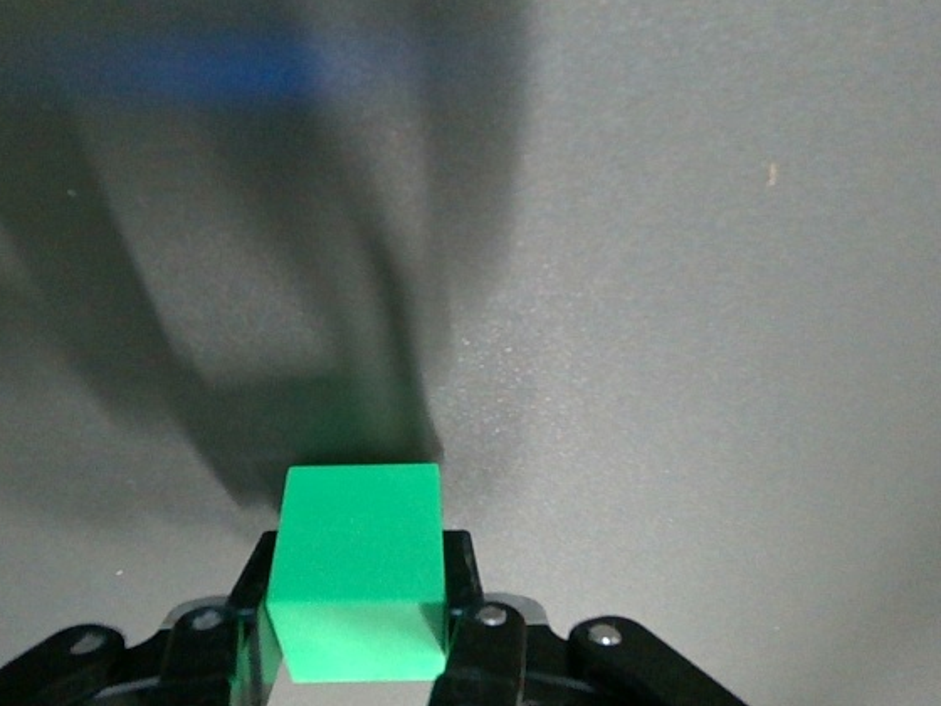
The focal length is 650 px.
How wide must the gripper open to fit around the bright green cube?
3.4 centimetres

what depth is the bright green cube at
12.8 centimetres

